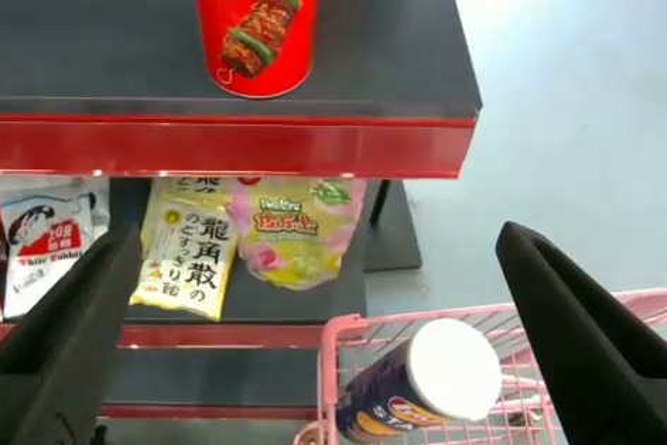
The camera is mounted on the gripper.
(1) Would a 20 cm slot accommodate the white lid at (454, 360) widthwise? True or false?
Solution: true
